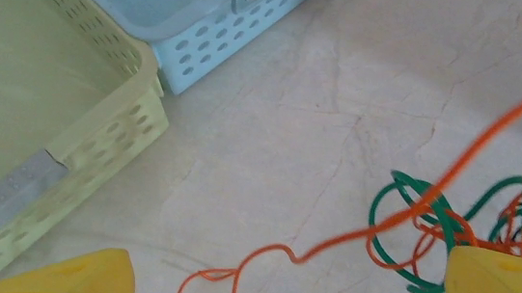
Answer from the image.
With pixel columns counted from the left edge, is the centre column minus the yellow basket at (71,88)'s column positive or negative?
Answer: positive
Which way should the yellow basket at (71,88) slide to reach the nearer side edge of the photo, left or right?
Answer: left
